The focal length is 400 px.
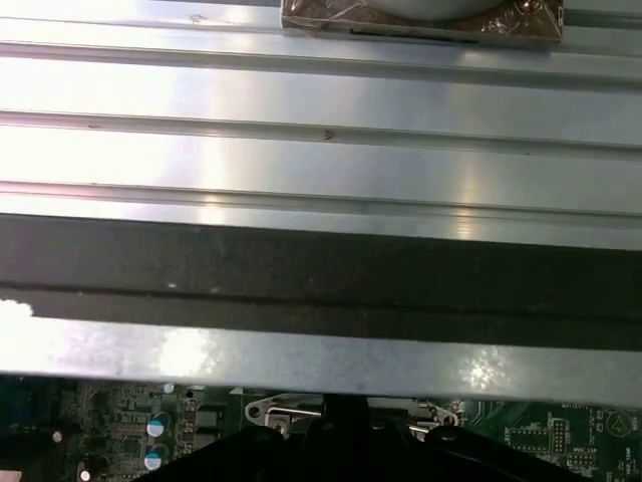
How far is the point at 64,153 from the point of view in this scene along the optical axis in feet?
0.728

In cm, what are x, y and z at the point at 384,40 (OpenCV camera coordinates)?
(3.8, -11.8, 22.9)

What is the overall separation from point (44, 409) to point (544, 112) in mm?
306

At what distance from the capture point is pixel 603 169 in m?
0.227

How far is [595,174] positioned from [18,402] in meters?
0.322

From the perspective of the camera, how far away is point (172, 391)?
0.190 meters

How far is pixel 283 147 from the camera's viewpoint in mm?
226

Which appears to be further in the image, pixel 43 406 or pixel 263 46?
pixel 263 46

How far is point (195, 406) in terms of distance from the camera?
0.624ft

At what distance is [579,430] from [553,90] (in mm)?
184

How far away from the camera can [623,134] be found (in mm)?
226

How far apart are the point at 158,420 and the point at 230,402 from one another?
0.108 feet

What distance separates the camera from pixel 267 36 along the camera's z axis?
0.749ft

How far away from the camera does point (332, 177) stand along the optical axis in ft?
0.741

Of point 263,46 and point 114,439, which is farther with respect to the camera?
point 263,46

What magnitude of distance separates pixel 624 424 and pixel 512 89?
18.5 centimetres

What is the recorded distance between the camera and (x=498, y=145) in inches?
8.98

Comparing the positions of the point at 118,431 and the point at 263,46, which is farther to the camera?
the point at 263,46

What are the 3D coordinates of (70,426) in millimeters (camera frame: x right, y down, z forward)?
(-118, 86, 188)

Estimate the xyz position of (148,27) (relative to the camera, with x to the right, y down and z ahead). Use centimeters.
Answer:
(-9.8, -12.5, 22.7)

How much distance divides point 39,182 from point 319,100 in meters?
0.163
